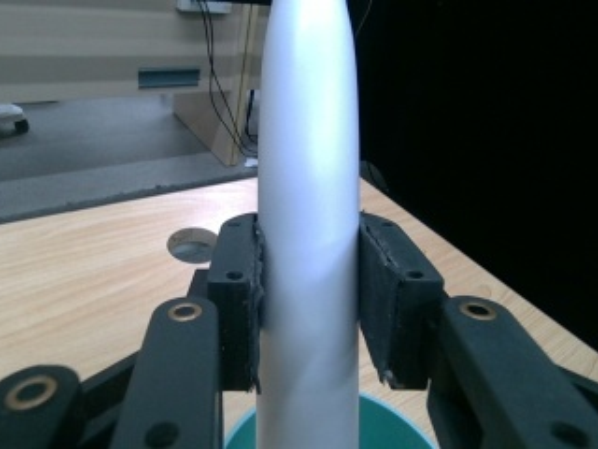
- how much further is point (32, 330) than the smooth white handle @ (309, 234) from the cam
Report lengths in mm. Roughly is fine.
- 164 millimetres
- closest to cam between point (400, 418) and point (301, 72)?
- point (301, 72)
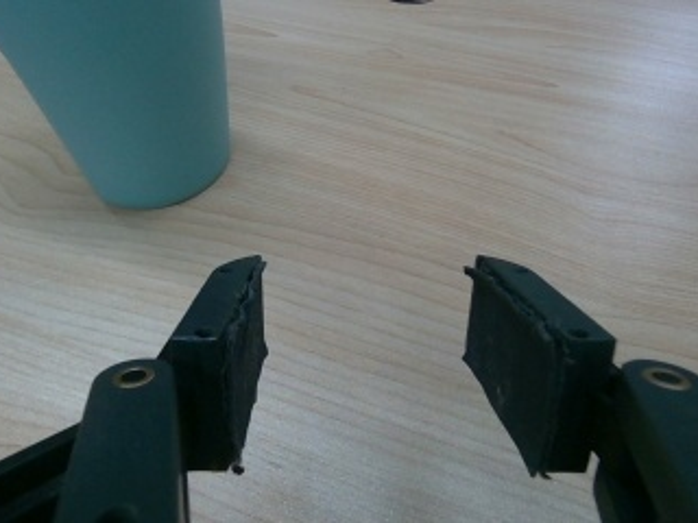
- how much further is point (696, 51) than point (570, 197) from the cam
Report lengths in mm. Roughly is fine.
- 89 millimetres
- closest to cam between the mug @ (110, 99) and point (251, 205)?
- the mug @ (110, 99)
